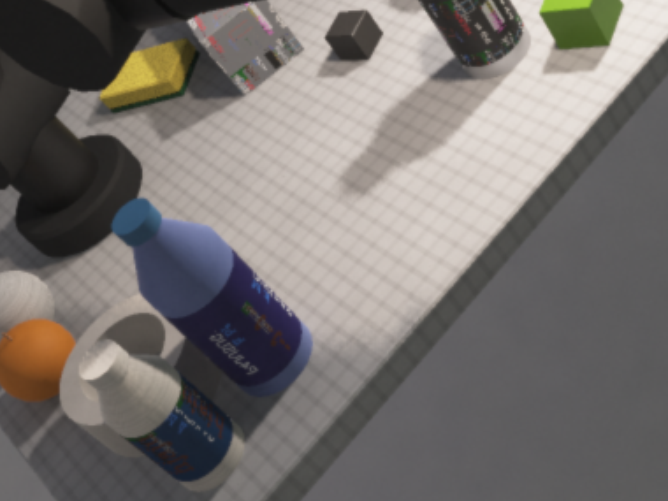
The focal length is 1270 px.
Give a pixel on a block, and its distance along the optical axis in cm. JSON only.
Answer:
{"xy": [354, 36], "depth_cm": 109.1}

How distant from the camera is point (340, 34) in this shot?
3.604 feet

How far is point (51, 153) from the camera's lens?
1117 millimetres

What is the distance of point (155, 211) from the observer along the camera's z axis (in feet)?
2.74

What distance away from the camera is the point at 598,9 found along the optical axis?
944 mm

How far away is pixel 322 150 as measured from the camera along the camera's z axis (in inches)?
42.01

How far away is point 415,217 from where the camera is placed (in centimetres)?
95.9

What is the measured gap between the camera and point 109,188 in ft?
3.73

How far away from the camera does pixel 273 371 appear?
911 mm

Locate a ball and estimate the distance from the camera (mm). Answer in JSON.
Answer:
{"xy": [9, 304], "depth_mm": 1065}

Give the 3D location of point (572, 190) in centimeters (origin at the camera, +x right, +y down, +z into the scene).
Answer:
(37.5, -9.3, 198.8)

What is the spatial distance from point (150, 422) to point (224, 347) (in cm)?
7.3

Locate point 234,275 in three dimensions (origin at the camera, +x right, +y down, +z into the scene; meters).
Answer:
(-0.066, 0.016, 0.867)
